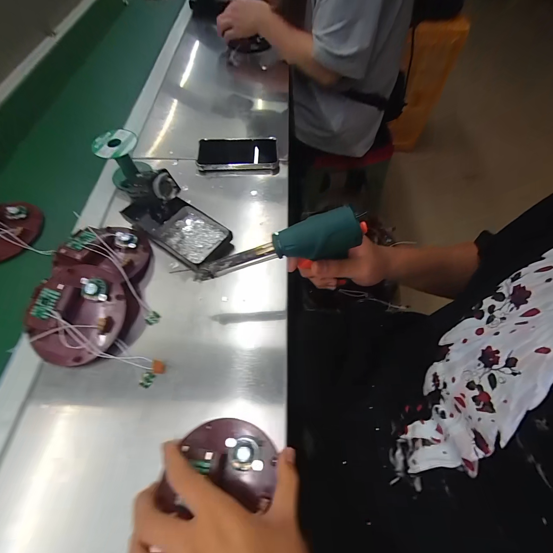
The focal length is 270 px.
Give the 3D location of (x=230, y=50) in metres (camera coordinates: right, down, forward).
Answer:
(-0.127, -0.622, 0.740)

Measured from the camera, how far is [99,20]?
0.965 m

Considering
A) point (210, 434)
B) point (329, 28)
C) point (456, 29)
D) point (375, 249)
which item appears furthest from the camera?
point (456, 29)

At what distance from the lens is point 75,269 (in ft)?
1.131

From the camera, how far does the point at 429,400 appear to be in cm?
27.2

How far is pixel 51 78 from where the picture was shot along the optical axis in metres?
1.142

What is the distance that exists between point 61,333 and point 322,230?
1.046ft

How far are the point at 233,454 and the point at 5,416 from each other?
0.255 m

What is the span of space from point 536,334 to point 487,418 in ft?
0.225

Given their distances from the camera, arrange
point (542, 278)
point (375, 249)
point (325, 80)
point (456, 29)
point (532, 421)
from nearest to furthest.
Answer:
point (532, 421)
point (542, 278)
point (375, 249)
point (325, 80)
point (456, 29)

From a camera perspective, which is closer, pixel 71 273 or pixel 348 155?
pixel 71 273

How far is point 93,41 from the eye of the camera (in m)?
1.045

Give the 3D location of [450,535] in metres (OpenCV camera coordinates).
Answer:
(0.165, 0.247, 0.255)

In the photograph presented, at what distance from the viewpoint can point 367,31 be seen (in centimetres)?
56.4

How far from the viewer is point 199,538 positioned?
200 mm

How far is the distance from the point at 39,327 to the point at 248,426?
0.274 m

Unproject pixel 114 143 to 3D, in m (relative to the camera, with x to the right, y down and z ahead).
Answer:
(-0.259, -0.212, 0.429)

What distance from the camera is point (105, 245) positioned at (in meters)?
0.364

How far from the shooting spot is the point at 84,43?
3.428 feet

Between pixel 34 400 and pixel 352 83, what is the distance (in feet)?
2.786

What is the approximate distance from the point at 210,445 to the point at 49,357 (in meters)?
0.223

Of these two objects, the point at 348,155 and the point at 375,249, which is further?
the point at 348,155

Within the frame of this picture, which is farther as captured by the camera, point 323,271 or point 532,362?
point 323,271
